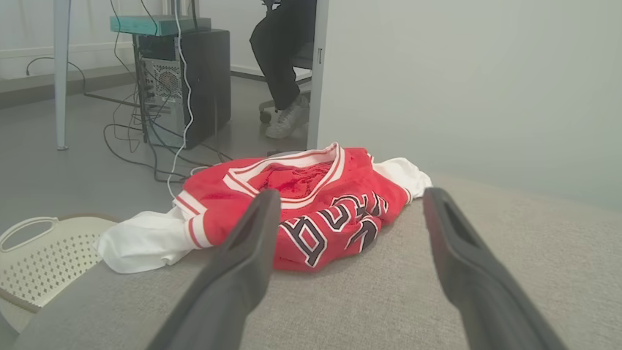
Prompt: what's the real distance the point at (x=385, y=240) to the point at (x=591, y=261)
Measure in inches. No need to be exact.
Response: 8 inches

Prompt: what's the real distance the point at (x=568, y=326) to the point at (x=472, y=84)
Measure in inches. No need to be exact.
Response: 24 inches

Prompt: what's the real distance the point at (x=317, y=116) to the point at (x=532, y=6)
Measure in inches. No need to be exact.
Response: 21 inches

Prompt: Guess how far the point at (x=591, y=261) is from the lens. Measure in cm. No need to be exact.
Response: 33 centimeters

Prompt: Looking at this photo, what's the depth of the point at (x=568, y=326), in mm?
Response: 259 millimeters

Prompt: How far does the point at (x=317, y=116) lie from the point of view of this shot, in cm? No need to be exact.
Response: 94 centimeters

